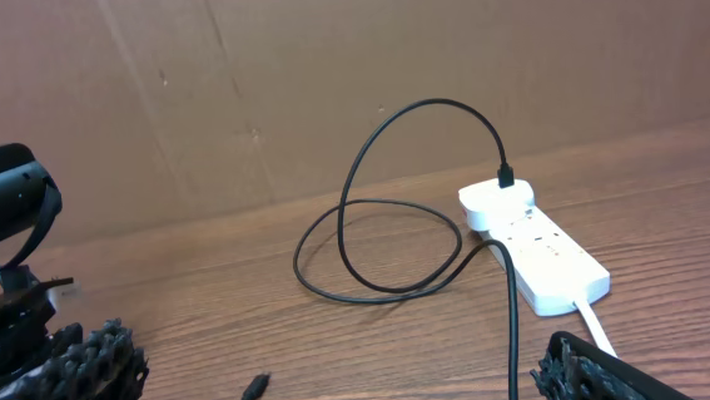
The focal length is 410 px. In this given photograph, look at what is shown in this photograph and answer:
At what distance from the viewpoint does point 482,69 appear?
55.0cm

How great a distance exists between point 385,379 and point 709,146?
497mm

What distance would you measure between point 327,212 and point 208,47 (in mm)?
277

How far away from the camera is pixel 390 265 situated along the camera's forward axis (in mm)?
431

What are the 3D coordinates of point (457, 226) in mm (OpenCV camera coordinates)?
(116, 30, 464)

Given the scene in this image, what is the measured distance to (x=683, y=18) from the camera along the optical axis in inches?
20.25

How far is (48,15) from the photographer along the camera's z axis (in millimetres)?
536

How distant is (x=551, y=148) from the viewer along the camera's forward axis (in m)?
0.595

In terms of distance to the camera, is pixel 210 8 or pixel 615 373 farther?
pixel 210 8

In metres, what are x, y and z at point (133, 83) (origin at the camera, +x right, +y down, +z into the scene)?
(-0.317, -0.166, 0.572)

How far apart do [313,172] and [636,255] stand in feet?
1.374

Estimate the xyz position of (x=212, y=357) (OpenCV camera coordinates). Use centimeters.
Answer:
(-12.9, 14.3, 36.4)

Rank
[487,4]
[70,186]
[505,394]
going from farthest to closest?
[70,186] → [487,4] → [505,394]

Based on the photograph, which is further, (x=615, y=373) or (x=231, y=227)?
(x=231, y=227)

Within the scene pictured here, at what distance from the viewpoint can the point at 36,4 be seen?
530mm

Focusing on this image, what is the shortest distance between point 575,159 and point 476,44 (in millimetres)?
202

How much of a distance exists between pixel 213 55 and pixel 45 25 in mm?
231

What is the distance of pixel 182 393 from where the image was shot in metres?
0.335

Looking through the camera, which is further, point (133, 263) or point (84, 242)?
point (84, 242)

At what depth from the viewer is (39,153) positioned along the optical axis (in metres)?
0.624

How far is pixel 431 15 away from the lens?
0.523 metres

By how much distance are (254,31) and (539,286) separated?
1.502ft

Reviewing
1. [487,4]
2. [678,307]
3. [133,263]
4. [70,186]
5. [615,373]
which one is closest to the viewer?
[615,373]
